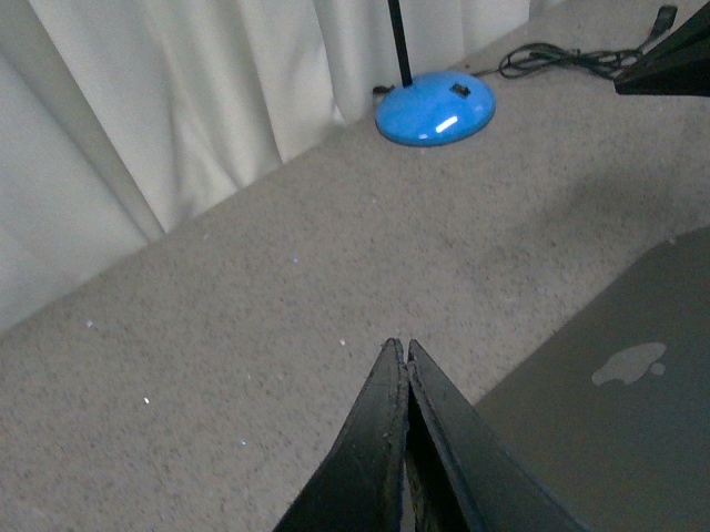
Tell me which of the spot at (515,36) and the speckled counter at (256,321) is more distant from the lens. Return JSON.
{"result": "spot at (515,36)"}
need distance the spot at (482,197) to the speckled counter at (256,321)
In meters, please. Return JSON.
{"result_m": 0.244}
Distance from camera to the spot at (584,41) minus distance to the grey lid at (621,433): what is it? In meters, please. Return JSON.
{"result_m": 0.331}
